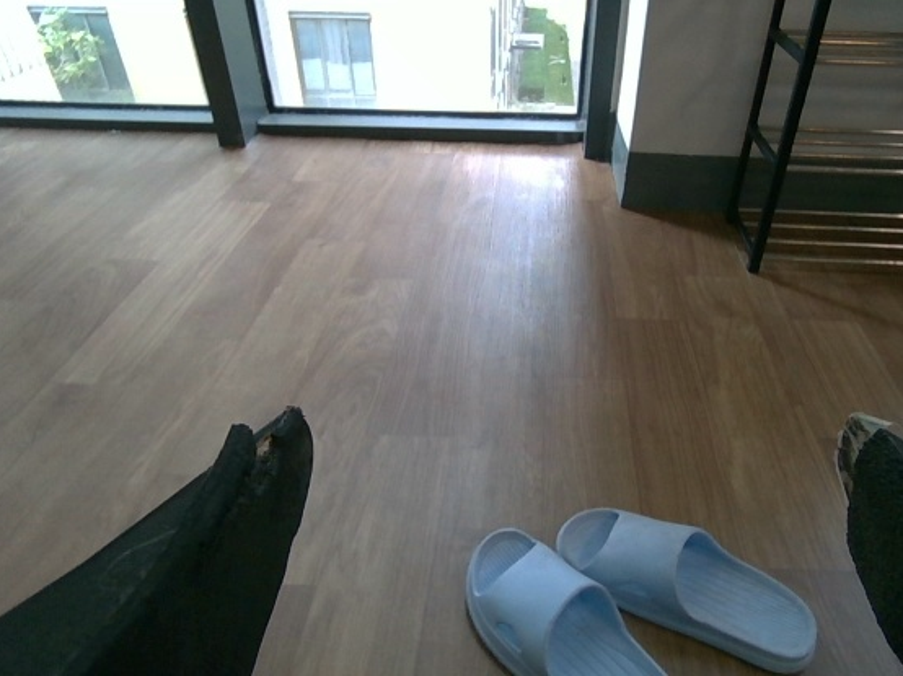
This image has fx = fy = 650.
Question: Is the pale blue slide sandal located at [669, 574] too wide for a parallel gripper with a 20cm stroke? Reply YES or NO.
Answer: NO.

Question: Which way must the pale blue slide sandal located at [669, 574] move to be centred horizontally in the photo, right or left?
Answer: Left.

